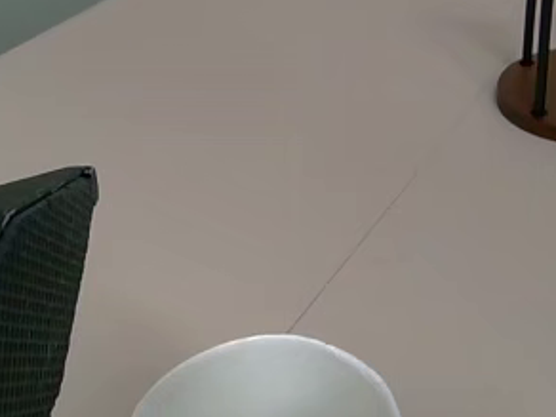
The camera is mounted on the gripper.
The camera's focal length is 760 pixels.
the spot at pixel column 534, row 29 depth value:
0.467 meters
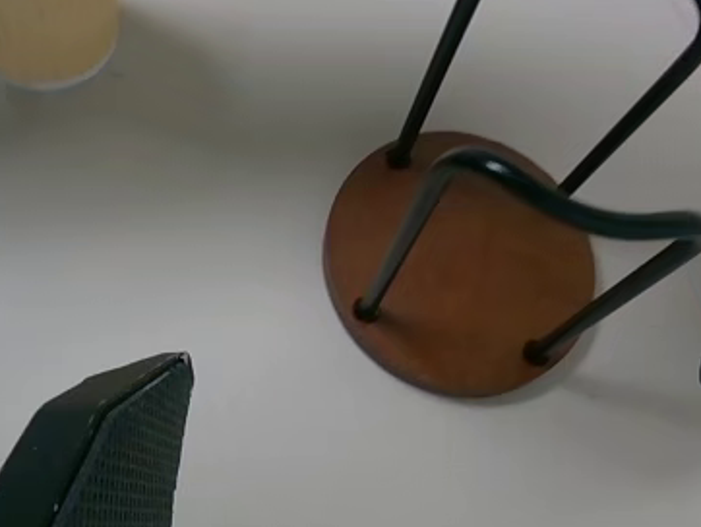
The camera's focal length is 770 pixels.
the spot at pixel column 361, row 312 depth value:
0.268 meters
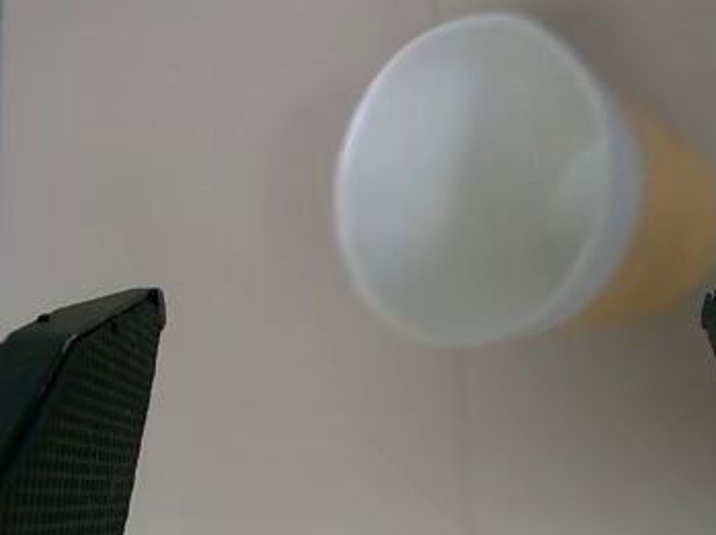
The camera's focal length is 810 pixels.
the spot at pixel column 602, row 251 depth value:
0.172 meters
